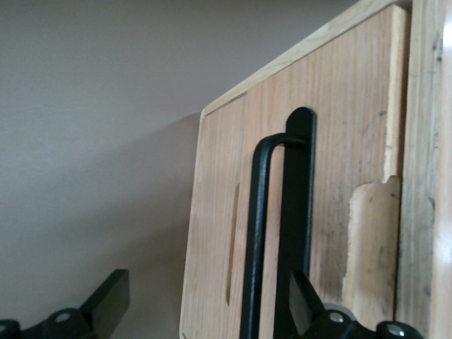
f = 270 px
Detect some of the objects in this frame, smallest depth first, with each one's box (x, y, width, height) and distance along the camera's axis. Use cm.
1. wooden cabinet door: [180, 6, 228, 333], 15.4 cm
2. black door handle: [239, 107, 77, 232], 18.0 cm

